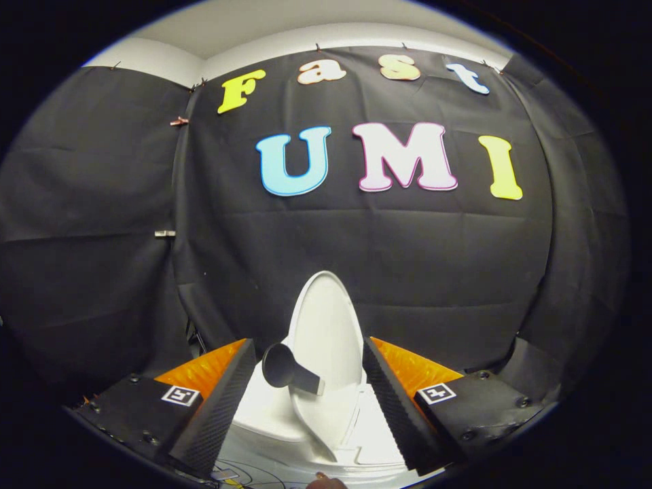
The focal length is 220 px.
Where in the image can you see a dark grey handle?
[287, 371]

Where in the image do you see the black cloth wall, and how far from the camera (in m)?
(359, 245), 0.770 m

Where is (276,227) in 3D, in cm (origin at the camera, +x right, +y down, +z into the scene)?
(-19.3, -7.8, 84.9)

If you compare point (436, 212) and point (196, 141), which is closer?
point (436, 212)

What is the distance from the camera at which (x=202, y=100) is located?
961 mm

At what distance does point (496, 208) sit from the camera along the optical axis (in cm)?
64.8

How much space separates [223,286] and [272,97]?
1092 millimetres

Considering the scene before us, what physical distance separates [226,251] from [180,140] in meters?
0.85

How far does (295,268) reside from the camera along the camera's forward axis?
832mm

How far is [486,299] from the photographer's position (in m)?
0.66

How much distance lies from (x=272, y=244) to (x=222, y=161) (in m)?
0.54

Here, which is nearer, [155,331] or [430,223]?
[430,223]

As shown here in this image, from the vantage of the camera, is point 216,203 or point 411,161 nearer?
point 411,161

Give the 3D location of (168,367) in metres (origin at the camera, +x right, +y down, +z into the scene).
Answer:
(-0.873, 0.784, 0.828)

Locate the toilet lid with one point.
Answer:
(325, 332)

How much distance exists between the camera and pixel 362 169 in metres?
0.77

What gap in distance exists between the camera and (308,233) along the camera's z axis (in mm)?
818

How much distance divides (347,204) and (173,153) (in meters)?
1.03

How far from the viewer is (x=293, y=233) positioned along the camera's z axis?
32.74 inches

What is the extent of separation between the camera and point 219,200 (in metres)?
0.92
